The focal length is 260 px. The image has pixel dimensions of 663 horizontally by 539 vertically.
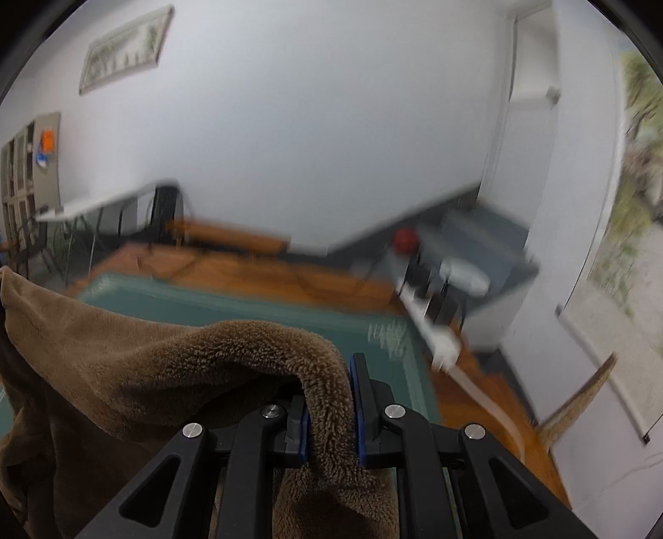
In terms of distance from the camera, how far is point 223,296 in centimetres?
52.1

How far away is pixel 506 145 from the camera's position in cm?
150.5

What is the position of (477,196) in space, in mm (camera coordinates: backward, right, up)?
(-1944, 1252, 660)

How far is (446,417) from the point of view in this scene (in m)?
0.316

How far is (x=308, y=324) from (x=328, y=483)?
0.415m

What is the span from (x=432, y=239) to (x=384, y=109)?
3.496 feet

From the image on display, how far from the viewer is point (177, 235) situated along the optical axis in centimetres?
180.0

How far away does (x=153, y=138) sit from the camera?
1640mm

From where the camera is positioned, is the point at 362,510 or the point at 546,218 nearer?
the point at 362,510

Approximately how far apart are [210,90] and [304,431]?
228.0 cm

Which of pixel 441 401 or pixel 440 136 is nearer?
pixel 441 401

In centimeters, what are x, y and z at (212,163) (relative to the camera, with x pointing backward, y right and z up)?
(-179.8, -94.0, 86.5)

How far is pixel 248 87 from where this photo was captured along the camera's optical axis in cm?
155.0

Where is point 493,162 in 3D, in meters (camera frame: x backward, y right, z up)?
(-1.700, 1.305, 0.910)

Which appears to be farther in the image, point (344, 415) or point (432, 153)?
point (432, 153)

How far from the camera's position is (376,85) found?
5.155ft

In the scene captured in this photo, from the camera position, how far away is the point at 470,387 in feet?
1.243

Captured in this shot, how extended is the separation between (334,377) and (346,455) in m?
0.027

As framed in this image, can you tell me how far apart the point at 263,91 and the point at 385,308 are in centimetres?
186.2

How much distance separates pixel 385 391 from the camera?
87mm

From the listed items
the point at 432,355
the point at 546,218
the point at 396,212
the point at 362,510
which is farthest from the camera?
the point at 396,212

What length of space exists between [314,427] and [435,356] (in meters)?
0.408

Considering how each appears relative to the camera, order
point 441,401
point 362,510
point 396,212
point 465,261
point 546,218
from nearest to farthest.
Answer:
point 362,510 → point 441,401 → point 546,218 → point 465,261 → point 396,212
